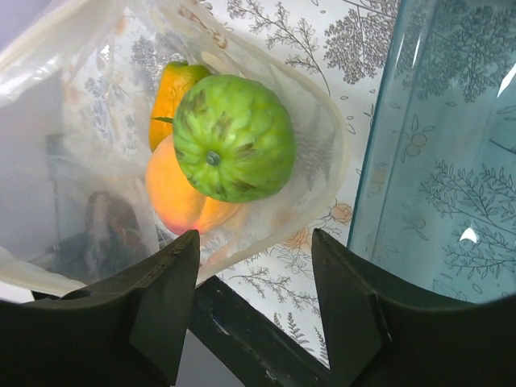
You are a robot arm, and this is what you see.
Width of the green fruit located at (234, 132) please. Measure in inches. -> 2.6
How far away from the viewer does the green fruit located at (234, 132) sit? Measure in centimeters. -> 15.8
